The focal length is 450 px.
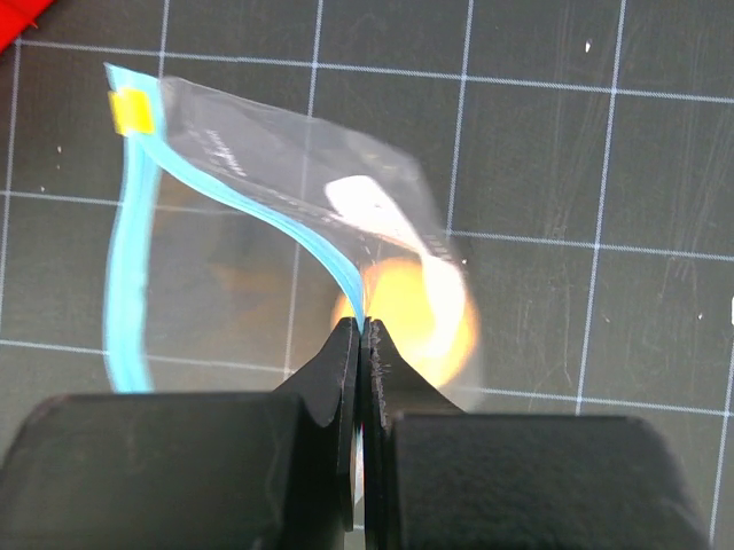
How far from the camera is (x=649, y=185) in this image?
30.9cm

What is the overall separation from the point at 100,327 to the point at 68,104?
16.0 cm

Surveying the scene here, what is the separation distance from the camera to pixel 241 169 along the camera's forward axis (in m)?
0.316

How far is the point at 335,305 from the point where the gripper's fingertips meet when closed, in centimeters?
16.8

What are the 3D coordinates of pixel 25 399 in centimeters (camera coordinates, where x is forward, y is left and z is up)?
(32.3, 24.9, -9.1)

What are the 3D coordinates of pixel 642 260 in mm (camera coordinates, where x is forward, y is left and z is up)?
(310, -191, 10)

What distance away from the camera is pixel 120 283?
1.057 feet

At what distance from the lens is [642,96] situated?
0.307m

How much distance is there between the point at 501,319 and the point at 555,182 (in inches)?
4.00

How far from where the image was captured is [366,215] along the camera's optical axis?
1.022 feet

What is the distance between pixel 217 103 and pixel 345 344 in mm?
262

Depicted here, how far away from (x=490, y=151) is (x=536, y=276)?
0.303 ft

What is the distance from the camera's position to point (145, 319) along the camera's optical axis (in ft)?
1.047

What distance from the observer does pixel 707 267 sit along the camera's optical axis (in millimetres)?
309

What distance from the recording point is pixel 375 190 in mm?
312

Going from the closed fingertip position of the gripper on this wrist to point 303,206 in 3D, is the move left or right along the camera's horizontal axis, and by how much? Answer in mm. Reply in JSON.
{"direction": "left", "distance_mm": 43}

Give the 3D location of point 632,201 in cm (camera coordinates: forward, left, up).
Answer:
(30.9, -18.3, 5.1)

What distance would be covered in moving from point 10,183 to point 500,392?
1.244ft

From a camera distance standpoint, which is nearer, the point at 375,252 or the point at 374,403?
the point at 374,403

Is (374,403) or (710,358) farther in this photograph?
(710,358)

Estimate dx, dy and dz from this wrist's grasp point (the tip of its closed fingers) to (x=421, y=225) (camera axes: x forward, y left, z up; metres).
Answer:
(0.162, -0.039, 0.052)

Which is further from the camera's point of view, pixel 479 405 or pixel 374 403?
pixel 479 405

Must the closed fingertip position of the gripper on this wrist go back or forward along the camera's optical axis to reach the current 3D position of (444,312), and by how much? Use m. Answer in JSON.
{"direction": "forward", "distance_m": 0.164}

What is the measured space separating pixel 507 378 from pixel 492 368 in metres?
0.013

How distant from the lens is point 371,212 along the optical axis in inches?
12.27
